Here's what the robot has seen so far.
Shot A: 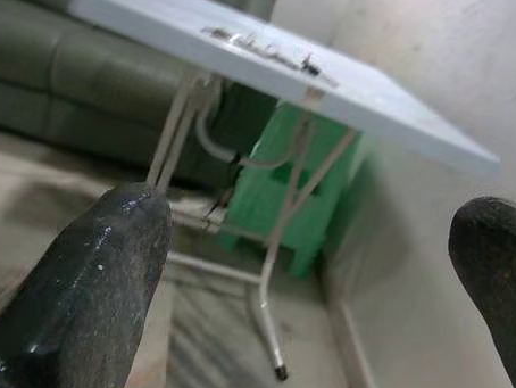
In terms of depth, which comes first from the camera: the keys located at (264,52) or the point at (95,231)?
the point at (95,231)

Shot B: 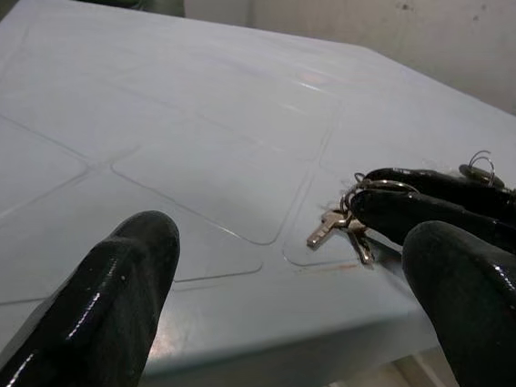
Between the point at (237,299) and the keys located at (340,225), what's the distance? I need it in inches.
3.3in

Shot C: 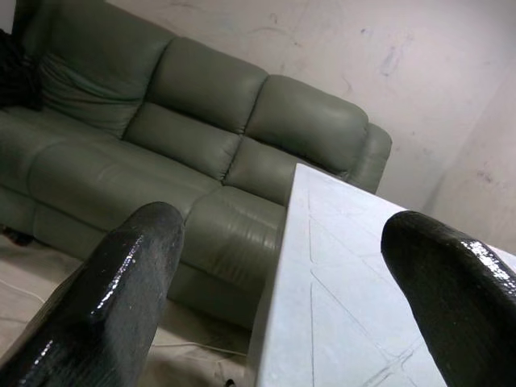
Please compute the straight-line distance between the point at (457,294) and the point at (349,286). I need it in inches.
11.2in

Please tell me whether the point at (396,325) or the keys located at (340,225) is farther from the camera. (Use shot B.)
the keys located at (340,225)

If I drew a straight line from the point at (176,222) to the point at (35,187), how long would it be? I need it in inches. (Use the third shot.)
44.8in

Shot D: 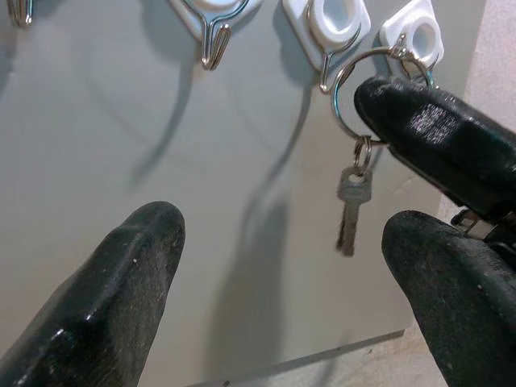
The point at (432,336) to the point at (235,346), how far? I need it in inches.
5.0in

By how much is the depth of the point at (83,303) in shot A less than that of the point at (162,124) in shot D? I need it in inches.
3.0in

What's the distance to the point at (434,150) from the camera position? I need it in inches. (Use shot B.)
14.4in

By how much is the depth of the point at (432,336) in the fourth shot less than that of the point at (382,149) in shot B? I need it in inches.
10.1in

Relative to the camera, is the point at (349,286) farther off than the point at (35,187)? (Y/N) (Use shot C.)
N

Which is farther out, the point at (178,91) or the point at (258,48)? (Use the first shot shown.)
the point at (178,91)

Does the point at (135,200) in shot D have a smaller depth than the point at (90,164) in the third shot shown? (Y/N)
Y

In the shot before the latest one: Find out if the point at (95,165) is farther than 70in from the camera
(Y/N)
N

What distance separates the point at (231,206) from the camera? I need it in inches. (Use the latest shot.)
6.5in

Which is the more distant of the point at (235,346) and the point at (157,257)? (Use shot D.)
the point at (235,346)

